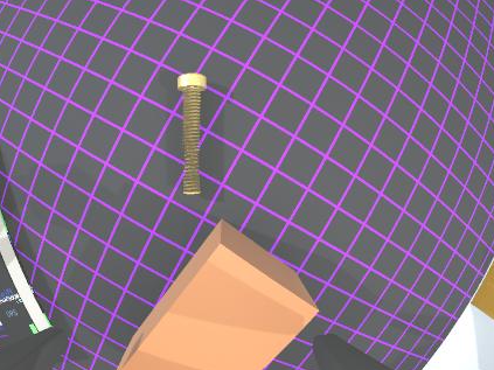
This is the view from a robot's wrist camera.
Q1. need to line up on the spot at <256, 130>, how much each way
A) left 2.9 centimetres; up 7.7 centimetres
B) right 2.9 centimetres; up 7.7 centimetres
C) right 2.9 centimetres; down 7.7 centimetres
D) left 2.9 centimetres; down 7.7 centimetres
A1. B)

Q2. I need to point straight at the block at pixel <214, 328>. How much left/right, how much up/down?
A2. right 1.1 centimetres; up 0.4 centimetres

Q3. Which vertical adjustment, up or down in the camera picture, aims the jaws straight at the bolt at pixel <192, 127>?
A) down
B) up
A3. B)

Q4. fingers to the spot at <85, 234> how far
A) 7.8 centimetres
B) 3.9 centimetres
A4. A)

